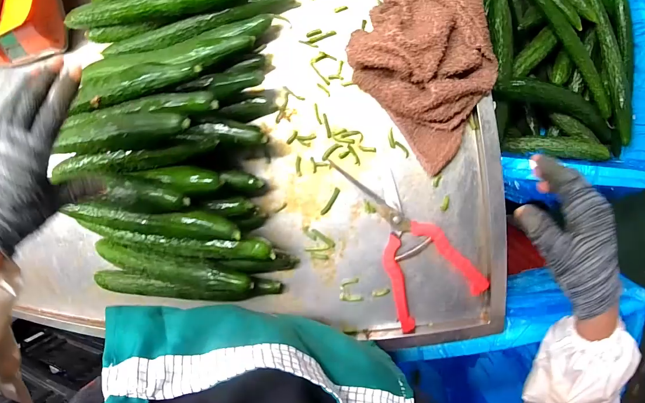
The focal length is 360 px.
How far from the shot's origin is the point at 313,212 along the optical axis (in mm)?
404

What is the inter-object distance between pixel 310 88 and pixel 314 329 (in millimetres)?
253

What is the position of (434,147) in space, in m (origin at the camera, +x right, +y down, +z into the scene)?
(0.118, -0.055, 0.360)

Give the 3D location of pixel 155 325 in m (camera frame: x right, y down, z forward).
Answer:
(-0.117, 0.092, 0.227)

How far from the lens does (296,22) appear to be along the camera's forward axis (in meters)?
0.379

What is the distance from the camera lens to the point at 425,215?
1.258ft

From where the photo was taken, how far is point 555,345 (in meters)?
0.272

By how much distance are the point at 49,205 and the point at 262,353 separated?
0.191 m

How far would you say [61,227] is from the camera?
48.2 cm

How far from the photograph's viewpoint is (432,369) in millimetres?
549

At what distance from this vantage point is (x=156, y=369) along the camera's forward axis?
0.185 meters

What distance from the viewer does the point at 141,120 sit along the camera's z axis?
281 mm

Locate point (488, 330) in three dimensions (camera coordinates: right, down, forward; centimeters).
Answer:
(20.0, 15.4, 37.6)

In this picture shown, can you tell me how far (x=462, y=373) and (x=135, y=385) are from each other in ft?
1.928

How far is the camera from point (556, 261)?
0.242 m
